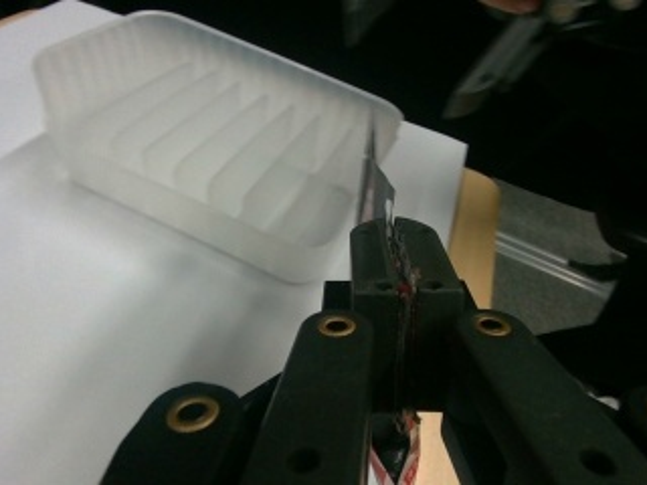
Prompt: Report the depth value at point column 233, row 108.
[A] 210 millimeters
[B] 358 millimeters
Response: B

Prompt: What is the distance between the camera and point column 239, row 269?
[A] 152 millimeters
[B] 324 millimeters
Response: B

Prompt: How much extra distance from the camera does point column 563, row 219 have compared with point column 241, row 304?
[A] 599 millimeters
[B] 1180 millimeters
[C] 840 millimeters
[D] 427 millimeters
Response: B

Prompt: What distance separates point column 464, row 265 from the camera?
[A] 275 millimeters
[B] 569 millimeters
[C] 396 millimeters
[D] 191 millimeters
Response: C

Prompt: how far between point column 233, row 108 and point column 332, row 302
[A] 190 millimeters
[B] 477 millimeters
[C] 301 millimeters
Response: C

